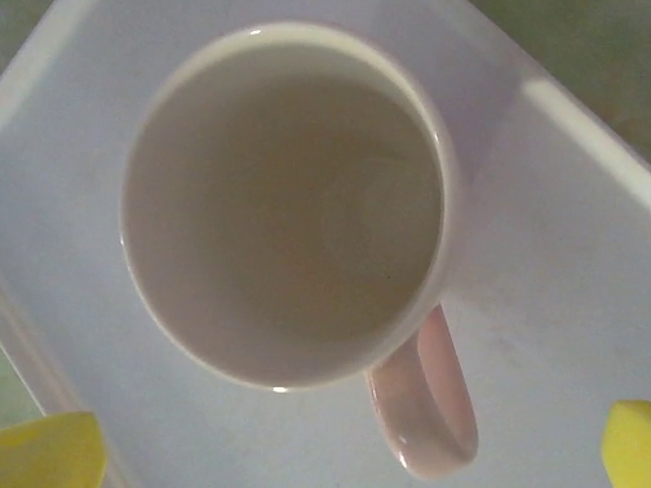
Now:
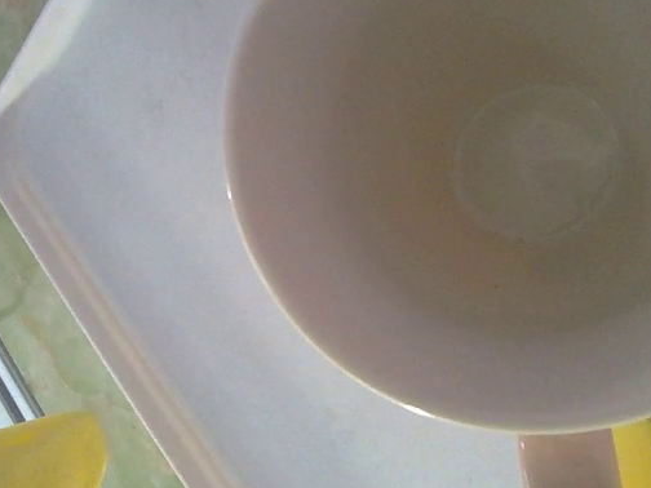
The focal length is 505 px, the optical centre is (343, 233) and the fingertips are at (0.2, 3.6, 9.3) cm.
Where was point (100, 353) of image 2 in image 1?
[29, 388]
